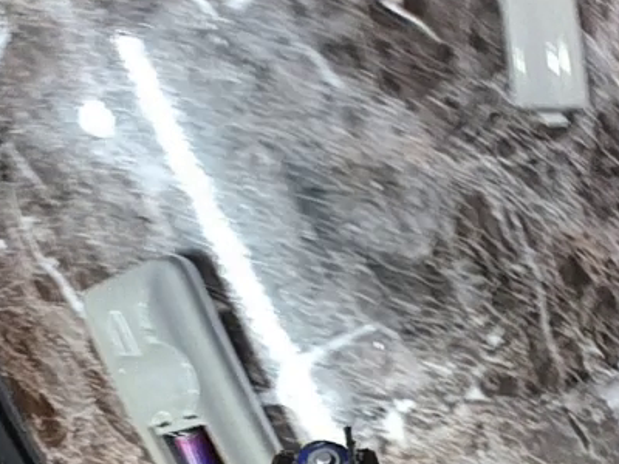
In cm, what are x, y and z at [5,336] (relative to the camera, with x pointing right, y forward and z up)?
(-14.4, 22.1, -5.1)

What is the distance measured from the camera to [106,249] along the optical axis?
0.654 ft

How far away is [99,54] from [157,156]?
0.050 m

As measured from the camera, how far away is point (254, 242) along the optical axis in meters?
0.183

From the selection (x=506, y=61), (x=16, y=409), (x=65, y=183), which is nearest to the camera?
(x=506, y=61)

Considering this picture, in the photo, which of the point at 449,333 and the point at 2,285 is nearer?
the point at 449,333

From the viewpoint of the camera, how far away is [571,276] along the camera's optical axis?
0.159 meters

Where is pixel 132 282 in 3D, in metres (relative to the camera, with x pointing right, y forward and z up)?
(-0.062, 0.178, -0.018)

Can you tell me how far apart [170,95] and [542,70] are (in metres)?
0.128

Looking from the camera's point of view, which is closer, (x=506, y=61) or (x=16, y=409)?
(x=506, y=61)

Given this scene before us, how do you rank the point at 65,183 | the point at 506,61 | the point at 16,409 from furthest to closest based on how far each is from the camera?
the point at 16,409 > the point at 65,183 > the point at 506,61

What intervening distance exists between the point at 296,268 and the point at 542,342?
8.8cm

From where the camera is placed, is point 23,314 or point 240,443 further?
point 23,314

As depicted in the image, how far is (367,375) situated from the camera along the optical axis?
17.9 centimetres

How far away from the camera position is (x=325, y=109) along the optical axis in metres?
0.172

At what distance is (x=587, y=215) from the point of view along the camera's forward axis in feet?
0.510

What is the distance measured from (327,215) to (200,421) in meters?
0.084

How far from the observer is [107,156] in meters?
0.194

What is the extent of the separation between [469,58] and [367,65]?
34 mm

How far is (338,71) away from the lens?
6.67 inches

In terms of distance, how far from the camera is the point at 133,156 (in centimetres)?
19.1

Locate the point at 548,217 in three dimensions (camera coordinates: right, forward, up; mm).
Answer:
(77, 159, 4)

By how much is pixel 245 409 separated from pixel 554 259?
116 millimetres
